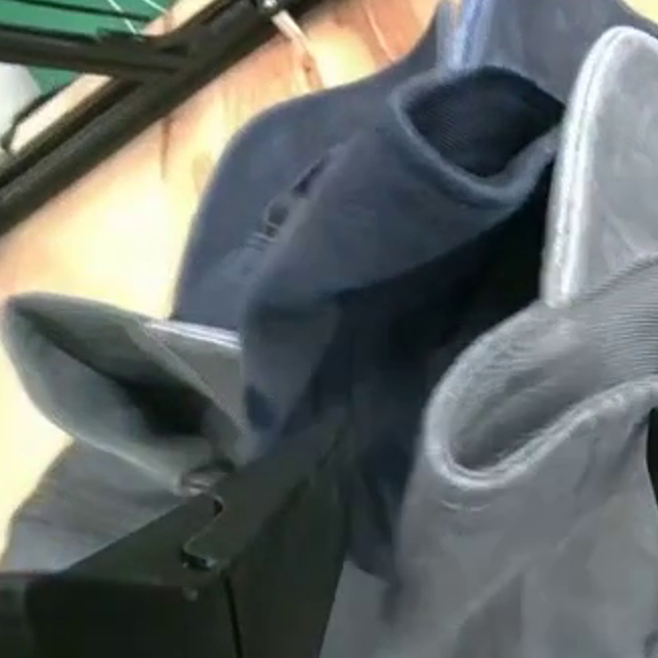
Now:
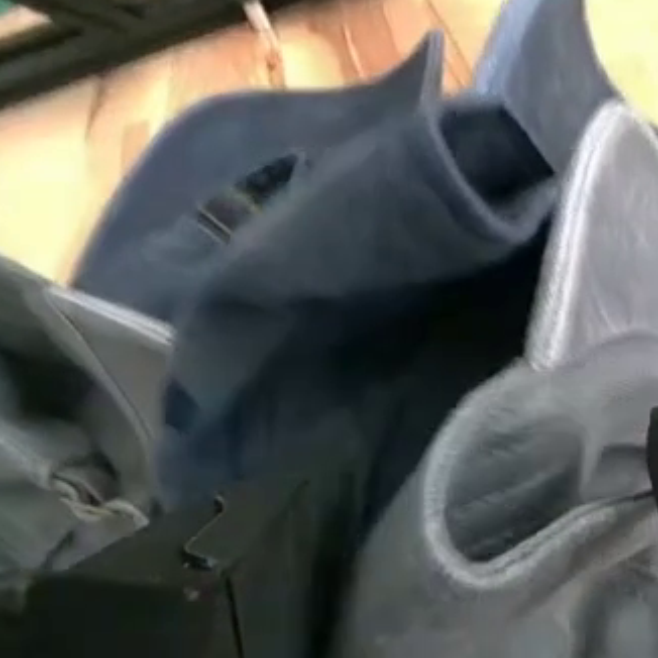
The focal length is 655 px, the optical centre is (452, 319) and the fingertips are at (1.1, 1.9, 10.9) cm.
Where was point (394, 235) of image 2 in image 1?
[395, 222]
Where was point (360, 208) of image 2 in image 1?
[362, 212]
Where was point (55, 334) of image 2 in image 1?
[161, 361]
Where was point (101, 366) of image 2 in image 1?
[203, 382]
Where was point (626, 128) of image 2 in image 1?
[631, 51]
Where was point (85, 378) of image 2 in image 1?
[196, 394]
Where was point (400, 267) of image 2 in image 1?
[410, 250]
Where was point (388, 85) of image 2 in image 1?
[412, 62]
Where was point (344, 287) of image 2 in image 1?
[364, 278]
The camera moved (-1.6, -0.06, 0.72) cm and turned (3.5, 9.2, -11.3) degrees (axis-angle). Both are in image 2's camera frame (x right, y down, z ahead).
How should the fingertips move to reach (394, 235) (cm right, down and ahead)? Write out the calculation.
Match in image 1: (395, 222)
Lens distortion: small
Corrected for the turn = (395, 222) rotated by (-3.5, -9.2, 11.3) degrees = (305, 241)
Disparity in x = 305 - 394 = -89 px
Pixels from centre = 305 - 452 = -147 px
Depth = (focal length · move right - pixels from centre · move ahead) / disparity = (655 · (-1.6) - (-147) · 0.72) / (-89) = (-1048 - (-105.84)) / (-89) = -942.16 / (-89) = 10.6 cm
Right of the camera = (x - centre x) · depth / focal length = (394 - 452) · 10.6 / 655 = -0.9 cm
Down from the camera = (y - centre y) · depth / focal length = (235 - 319) · 10.6 / 655 = -1.4 cm
From the fingertips = (right, down, depth) - fingertips = (-0.9, -1.4, 10.6) - (1.1, 1.9, 10.9) = (-2.0, -3.3, -0.3) cm
Would the fingertips close on that exact spot? no
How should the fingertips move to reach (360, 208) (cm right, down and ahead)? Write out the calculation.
Match in image 1: (362, 212)
Lens distortion: small
Corrected for the turn = (362, 212) rotated by (-3.5, -9.2, 11.3) degrees = (273, 223)
Disparity in x = 273 - 360 = -87 px
Pixels from centre = 273 - 452 = -179 px
Depth = (focal length · move right - pixels from centre · move ahead) / disparity = (655 · (-1.6) - (-179) · 0.72) / (-87) = (-1048 - (-128.88)) / (-87) = -919.12 / (-87) = 10.6 cm
Right of the camera = (x - centre x) · depth / focal length = (360 - 452) · 10.6 / 655 = -1.5 cm
Down from the camera = (y - centre y) · depth / focal length = (208 - 319) · 10.6 / 655 = -1.8 cm
From the fingertips = (right, down, depth) - fingertips = (-1.5, -1.8, 10.6) - (1.1, 1.9, 10.9) = (-2.6, -3.7, -0.3) cm
Would the fingertips close on that exact spot? no
